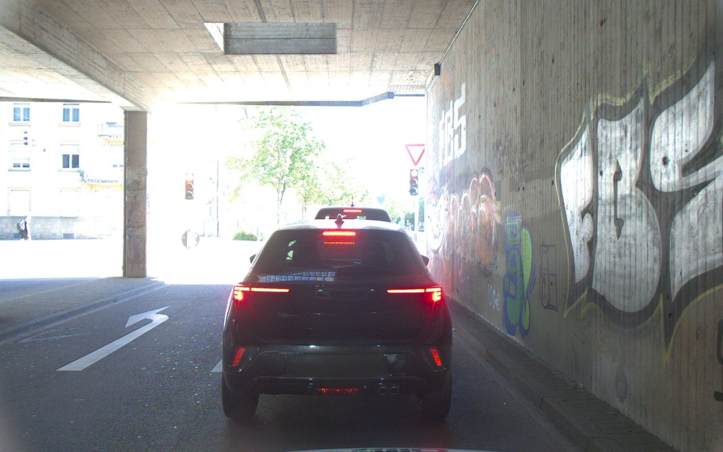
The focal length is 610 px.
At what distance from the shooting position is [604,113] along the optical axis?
5.21m

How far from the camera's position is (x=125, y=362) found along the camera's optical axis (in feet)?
21.6

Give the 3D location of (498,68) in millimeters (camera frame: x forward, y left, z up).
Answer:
(8723, -1874, 2100)

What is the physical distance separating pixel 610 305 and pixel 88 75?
413 inches

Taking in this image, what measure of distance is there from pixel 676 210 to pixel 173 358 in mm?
5280

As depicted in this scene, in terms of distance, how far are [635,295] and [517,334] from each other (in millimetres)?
3184

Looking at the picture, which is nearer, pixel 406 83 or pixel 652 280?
pixel 652 280

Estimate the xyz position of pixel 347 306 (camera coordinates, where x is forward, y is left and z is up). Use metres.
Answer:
(4.25, 0.14, -0.56)

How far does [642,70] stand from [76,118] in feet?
165

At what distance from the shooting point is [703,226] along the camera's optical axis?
3758mm

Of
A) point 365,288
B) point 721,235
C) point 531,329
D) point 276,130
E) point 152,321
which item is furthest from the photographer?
point 276,130

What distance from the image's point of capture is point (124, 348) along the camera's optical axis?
7240 millimetres

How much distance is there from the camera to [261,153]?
177ft

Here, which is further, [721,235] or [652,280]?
[652,280]

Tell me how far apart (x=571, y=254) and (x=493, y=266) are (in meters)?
2.99

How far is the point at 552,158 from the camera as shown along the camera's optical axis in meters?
6.43

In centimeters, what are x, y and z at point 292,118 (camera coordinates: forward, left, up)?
(5444, 672, 885)

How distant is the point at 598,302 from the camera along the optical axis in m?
5.29

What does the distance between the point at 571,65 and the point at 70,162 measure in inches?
1895

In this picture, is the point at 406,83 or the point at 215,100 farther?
the point at 215,100

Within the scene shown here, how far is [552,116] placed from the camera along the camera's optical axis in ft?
21.2

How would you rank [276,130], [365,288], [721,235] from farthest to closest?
1. [276,130]
2. [365,288]
3. [721,235]

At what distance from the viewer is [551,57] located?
6.55 meters
